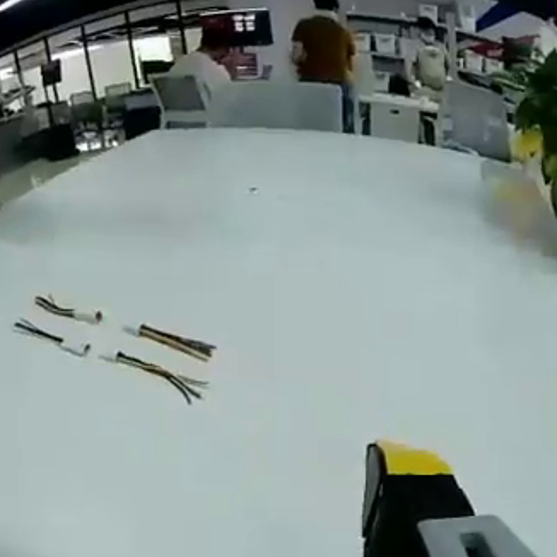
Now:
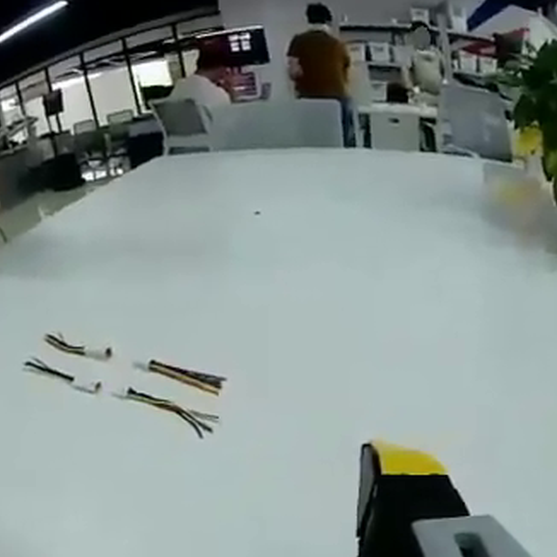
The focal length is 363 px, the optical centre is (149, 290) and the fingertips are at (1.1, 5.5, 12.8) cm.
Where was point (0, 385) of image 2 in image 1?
out of view
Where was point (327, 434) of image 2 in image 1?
[319, 410]
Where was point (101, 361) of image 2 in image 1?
[91, 324]
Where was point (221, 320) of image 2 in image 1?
[213, 290]
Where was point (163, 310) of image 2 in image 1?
[155, 277]
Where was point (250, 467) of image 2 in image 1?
[240, 437]
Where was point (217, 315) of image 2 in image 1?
[210, 285]
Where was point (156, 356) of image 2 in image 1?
[147, 322]
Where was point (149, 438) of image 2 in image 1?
[138, 404]
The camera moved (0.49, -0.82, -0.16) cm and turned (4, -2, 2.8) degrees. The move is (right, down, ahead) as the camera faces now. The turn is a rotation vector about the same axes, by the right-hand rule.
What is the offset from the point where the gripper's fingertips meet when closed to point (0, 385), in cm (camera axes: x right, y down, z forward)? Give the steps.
Match in image 1: out of view, so can't triangulate
Estimated depth ≈ 33.2 cm
Right of the camera ≈ -14.8 cm
Down from the camera ≈ 9.5 cm
From the fingertips = (right, down, depth) - fingertips = (-14.8, 9.5, 33.2) - (1.1, 5.5, 12.8) = (-15.9, 4.0, 20.4) cm
Would closing now pinch that exact spot? no
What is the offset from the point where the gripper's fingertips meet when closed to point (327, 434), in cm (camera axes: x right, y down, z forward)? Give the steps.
Match in image 1: (319, 410)
Lens distortion: too large to triangulate
Estimated depth ≈ 20.9 cm
Right of the camera ≈ 12.0 cm
Down from the camera ≈ 9.7 cm
From the fingertips = (right, down, depth) - fingertips = (12.0, 9.7, 20.9) - (1.1, 5.5, 12.8) = (10.9, 4.2, 8.1) cm
Would closing now pinch that exact spot? no
